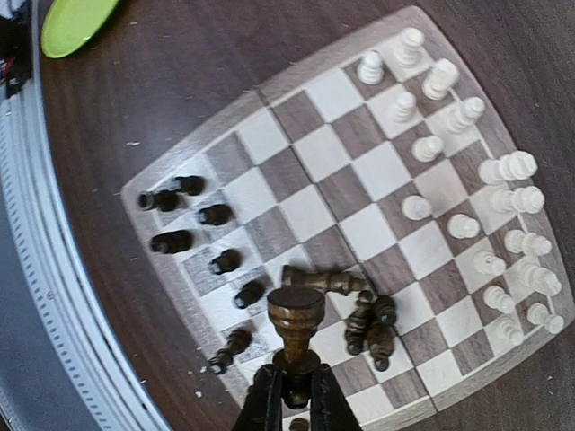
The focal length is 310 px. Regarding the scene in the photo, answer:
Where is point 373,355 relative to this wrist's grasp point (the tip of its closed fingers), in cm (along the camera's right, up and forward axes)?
(5.0, -3.6, 8.3)

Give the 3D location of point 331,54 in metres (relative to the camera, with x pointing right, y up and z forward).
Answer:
(0.028, 0.113, 0.197)

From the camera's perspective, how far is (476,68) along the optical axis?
0.657ft

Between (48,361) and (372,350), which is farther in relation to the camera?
(48,361)

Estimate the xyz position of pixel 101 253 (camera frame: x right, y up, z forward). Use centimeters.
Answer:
(-19.4, -4.1, 26.7)

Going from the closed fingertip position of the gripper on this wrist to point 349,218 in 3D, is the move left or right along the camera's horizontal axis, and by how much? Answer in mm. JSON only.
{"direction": "right", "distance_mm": 36}

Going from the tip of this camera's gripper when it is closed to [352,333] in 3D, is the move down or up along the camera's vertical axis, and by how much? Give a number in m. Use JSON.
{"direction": "down", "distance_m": 0.024}

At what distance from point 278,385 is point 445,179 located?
16.9 centimetres

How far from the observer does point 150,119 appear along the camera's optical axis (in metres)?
0.252

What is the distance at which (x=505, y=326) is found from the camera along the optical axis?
170mm

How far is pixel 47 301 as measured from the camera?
0.286 m

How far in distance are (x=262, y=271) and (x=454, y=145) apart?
159 millimetres

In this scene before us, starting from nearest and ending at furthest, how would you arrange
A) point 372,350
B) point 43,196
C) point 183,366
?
point 372,350
point 183,366
point 43,196

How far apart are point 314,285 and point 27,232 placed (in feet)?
1.210

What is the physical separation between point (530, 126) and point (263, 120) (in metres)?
0.219

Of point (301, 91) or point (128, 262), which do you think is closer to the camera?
point (301, 91)

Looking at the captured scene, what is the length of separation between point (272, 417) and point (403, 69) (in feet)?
0.699

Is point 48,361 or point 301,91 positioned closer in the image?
point 301,91

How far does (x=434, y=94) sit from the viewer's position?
179mm

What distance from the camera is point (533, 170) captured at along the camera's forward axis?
5.00 inches

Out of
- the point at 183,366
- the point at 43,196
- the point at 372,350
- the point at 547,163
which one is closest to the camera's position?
the point at 372,350

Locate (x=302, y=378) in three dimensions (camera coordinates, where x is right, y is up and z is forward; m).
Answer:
(0.003, -0.049, 0.081)

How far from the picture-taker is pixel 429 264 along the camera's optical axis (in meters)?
0.190

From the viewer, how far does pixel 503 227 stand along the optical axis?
17.9 cm

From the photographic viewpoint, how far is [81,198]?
0.271 m

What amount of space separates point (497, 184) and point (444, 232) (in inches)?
2.01

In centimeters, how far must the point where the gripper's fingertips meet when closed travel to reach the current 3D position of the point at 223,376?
16.1
